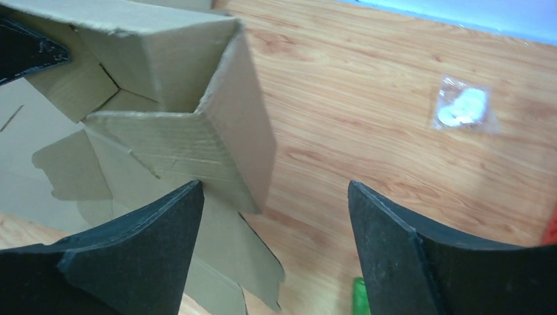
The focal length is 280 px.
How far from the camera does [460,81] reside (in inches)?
17.18

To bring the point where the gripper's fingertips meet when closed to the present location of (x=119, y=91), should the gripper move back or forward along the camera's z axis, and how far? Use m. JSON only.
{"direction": "forward", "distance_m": 0.108}

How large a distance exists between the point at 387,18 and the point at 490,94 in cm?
22.3

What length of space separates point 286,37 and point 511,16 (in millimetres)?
376

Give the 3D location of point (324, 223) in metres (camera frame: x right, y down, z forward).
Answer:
(0.062, 0.086, 0.360)

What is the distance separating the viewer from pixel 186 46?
0.356 ft

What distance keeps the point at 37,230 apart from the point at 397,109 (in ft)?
1.81

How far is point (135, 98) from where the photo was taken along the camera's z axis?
248 mm

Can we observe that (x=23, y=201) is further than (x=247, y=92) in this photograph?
Yes

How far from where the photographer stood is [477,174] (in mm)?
367

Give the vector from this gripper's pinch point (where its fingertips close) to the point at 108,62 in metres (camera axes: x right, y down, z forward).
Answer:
(-0.132, -0.095, 0.081)

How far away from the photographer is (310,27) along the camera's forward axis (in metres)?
0.53

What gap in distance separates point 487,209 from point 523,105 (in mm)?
180

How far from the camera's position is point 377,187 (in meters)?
0.37

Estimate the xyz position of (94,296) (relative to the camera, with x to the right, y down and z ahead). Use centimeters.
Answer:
(-4.2, 3.3, 6.4)

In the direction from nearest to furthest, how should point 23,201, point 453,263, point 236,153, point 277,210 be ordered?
1. point 453,263
2. point 236,153
3. point 277,210
4. point 23,201

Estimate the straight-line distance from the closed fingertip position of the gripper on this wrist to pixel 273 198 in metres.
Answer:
0.24

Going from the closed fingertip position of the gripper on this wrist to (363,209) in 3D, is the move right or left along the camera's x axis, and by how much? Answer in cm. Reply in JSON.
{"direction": "right", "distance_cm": 4.5}

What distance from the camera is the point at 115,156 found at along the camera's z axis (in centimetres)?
24.2

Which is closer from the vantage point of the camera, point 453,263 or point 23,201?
point 453,263

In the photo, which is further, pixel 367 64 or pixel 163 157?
pixel 367 64

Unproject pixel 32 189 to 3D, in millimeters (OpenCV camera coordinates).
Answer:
(-370, 52, 424)

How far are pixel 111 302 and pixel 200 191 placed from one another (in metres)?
0.08

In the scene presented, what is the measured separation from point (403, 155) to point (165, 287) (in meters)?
0.36

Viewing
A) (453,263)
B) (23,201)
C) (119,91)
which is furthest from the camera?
(23,201)

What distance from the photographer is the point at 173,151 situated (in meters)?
0.14

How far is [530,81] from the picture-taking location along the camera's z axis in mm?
423
